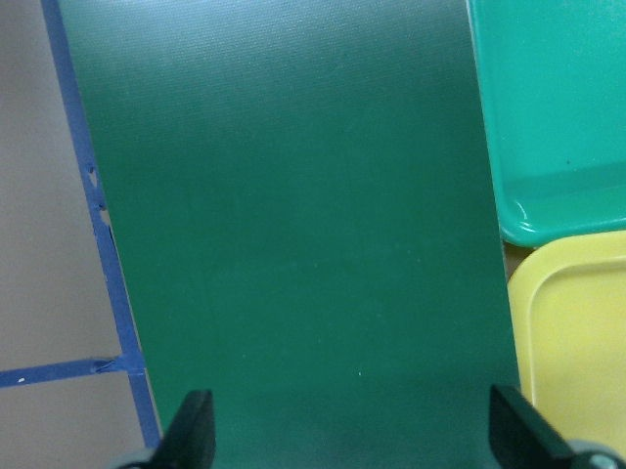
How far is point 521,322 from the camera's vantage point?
0.725 ft

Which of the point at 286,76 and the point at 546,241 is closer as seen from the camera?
the point at 286,76

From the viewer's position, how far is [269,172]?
17.5 cm

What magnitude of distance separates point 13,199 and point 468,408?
0.833ft

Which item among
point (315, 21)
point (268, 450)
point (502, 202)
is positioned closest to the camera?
point (315, 21)

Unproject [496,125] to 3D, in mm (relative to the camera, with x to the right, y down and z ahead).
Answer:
(94, -57, 236)

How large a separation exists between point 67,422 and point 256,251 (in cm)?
18.3

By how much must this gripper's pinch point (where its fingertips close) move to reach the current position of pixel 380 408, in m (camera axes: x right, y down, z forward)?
(0.015, 0.014, 0.025)

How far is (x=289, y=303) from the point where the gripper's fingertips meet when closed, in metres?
0.04

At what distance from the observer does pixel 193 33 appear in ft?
0.56

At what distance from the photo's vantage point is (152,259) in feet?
0.59

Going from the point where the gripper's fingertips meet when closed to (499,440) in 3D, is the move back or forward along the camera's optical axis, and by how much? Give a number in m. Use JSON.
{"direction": "back", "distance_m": 0.022}

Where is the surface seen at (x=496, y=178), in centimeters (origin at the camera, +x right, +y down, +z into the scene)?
(8.6, -2.7, 21.5)

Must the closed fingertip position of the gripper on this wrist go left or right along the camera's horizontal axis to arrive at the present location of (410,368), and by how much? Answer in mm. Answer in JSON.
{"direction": "right", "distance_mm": 27}

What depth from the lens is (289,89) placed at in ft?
0.56

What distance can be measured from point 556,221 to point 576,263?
0.02 meters

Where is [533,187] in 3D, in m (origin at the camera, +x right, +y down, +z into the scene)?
(0.115, -0.025, 0.240)

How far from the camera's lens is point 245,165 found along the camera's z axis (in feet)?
0.57

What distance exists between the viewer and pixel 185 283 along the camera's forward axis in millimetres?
181

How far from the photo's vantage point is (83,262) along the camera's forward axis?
25.3 centimetres

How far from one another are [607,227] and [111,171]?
0.22 m

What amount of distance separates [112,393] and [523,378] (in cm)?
22.4

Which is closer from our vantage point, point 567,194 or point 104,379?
point 567,194

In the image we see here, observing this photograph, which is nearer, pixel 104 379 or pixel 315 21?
pixel 315 21

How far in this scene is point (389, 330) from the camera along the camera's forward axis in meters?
0.18

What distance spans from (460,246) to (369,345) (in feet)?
0.17

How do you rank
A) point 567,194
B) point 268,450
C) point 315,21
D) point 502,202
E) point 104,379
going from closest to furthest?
point 315,21 < point 268,450 < point 502,202 < point 567,194 < point 104,379
